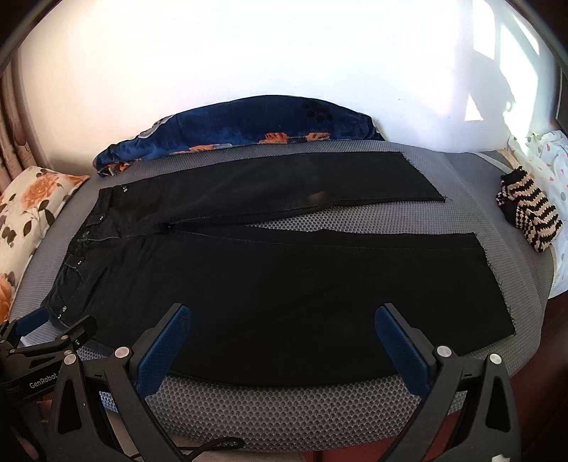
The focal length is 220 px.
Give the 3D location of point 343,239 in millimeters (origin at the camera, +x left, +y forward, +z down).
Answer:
(-84, 298, -5)

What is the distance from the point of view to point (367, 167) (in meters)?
0.428

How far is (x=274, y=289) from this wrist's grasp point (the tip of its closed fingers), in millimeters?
130

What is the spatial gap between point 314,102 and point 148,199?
0.447m

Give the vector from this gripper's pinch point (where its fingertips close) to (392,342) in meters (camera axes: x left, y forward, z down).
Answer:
(-0.051, -0.042, 0.010)

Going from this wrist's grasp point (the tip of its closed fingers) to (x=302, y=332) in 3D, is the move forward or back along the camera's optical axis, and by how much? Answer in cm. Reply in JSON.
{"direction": "forward", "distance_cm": 9.4}

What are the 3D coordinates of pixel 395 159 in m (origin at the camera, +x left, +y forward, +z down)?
(-0.275, 0.458, -0.205)

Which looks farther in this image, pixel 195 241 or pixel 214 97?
pixel 214 97

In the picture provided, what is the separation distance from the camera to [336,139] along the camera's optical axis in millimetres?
506

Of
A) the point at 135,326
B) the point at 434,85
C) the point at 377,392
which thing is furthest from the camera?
the point at 434,85

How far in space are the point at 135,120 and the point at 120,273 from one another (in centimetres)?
52.9

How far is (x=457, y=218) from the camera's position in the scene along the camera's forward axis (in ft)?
1.090

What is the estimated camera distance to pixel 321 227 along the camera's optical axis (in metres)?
0.327

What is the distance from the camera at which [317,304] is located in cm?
24.3

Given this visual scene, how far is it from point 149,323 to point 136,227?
0.174 m

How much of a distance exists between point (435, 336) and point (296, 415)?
0.182 meters

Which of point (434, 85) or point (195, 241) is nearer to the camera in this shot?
point (195, 241)

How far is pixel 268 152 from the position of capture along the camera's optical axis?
0.484 metres

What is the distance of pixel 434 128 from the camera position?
0.499 m

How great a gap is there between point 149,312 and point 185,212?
167mm

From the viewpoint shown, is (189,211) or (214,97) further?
(214,97)

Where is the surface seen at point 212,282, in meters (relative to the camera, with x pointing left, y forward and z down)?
(0.089, 0.267, 0.050)

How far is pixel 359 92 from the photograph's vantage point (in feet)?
1.520

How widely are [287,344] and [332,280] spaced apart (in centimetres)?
9.4

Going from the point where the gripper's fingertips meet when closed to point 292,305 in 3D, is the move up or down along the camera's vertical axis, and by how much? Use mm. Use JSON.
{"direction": "down", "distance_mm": 35}

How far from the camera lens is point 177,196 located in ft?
1.280

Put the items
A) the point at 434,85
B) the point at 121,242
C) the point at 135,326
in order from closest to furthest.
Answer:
the point at 135,326
the point at 121,242
the point at 434,85
